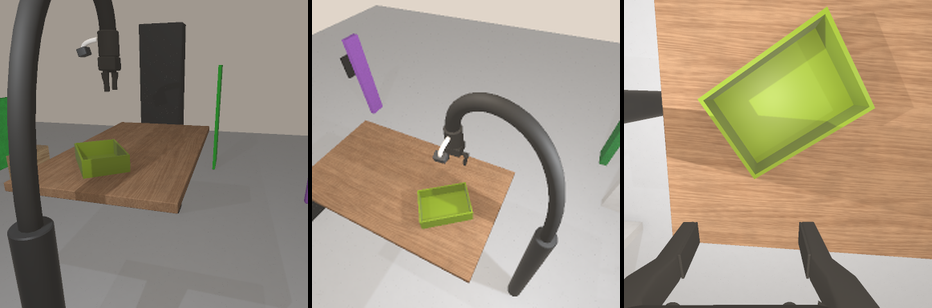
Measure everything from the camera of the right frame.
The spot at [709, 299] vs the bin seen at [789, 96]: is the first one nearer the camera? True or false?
false
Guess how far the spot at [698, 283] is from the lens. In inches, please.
roughly 63.4 in
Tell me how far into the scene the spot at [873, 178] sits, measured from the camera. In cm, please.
roughly 40.3 cm
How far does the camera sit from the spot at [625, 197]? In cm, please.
roughly 135.4 cm
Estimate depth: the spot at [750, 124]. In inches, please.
roughly 14.0 in
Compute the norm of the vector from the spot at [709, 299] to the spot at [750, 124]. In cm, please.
roughly 193.3 cm
